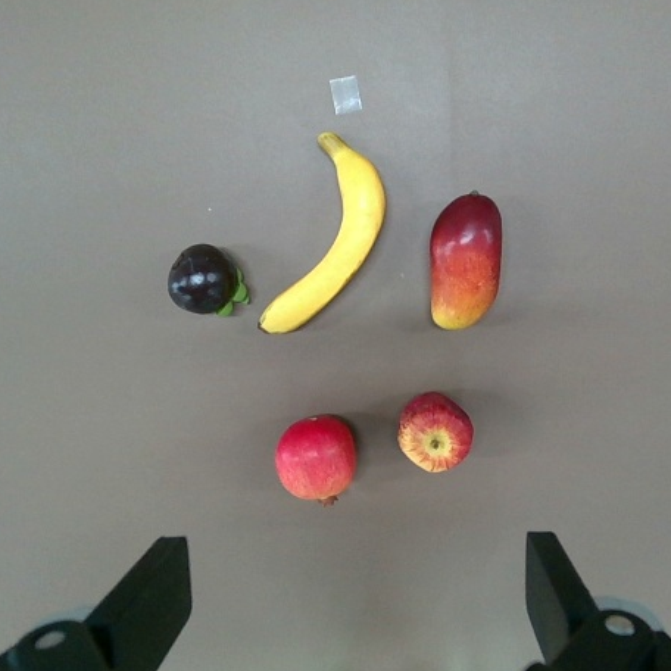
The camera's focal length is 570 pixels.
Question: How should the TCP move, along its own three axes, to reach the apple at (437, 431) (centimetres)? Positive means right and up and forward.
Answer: (4.6, -5.9, 34.6)

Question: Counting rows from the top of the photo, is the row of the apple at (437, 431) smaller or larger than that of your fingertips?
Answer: Smaller.

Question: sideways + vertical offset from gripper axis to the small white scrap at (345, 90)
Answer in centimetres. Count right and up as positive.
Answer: (-3.7, 24.5)

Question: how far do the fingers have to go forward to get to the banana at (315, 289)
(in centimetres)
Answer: 35.6

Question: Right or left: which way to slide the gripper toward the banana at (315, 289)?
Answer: left

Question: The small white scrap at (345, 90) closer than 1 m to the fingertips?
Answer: Yes.

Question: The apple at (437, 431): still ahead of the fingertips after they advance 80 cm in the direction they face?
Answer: No.

